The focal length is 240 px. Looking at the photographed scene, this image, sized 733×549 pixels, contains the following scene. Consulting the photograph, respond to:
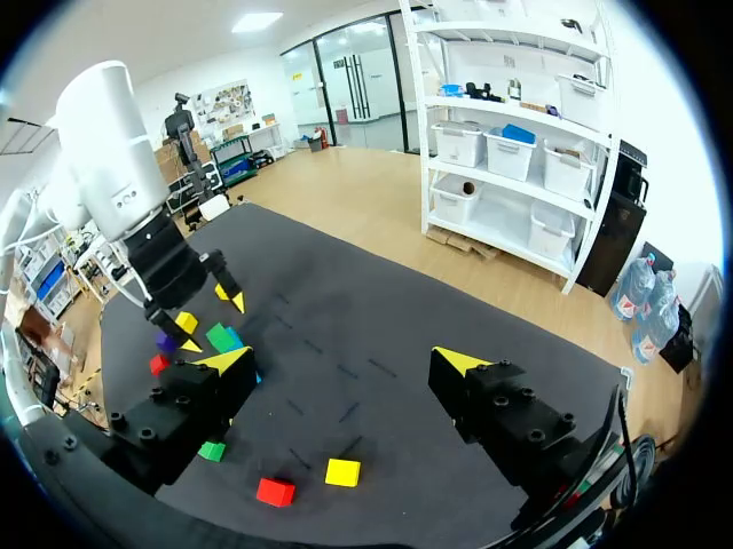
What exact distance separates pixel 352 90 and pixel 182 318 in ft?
13.33

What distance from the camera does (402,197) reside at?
2.23 meters

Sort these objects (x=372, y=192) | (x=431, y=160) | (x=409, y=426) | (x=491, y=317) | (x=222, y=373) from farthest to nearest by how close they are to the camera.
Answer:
(x=372, y=192) > (x=431, y=160) > (x=491, y=317) > (x=409, y=426) > (x=222, y=373)

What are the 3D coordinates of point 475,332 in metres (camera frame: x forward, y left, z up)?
(0.309, -0.183, -0.097)

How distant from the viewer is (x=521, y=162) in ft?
3.09

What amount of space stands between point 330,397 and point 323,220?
1946 millimetres

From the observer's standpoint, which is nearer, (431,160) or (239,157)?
(431,160)

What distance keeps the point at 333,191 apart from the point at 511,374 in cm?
264.5

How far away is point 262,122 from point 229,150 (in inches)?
33.85

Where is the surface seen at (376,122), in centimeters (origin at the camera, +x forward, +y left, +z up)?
(336.9, -42.1, 228.1)

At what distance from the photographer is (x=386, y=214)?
6.663 feet

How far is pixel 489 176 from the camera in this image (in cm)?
110.6

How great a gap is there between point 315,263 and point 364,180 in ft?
7.88

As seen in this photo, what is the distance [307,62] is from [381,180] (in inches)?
117.11

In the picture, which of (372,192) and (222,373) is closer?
(222,373)

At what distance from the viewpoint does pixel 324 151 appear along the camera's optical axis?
3938 millimetres

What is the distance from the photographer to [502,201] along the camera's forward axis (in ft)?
5.18

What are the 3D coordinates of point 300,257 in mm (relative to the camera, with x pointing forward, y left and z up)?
(505, 104, 16)

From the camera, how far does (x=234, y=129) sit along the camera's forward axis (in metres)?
3.43

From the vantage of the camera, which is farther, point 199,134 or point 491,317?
point 199,134

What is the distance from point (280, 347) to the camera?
34.5 cm

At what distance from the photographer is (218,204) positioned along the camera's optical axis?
214.0 cm

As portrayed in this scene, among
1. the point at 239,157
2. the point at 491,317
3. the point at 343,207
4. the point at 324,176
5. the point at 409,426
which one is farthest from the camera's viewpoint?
the point at 239,157
